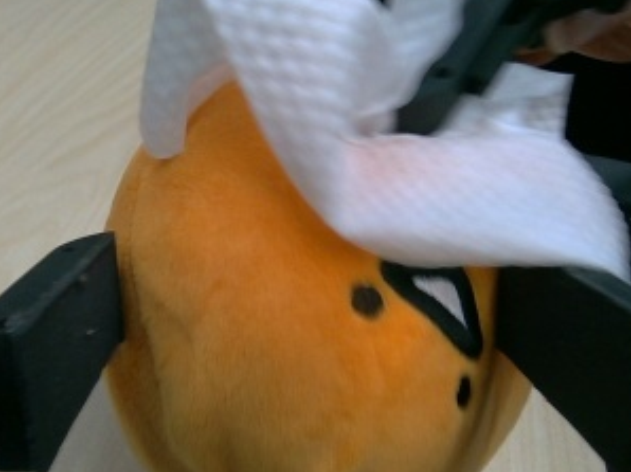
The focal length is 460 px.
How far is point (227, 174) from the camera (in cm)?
8.1
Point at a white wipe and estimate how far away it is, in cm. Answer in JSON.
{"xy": [483, 195], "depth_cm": 7.5}
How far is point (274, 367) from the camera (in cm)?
8.3
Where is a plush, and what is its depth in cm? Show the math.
Pixel: (310, 365)
Endpoints: (121, 280), (494, 280)
Size in pixels = 494 − 121 = 373 px
Actual size ≈ 7.3 cm
Depth = focal length × actual size / size in pixels = 460 × 7.3 / 373 = 9.0 cm
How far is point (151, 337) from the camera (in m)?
0.09
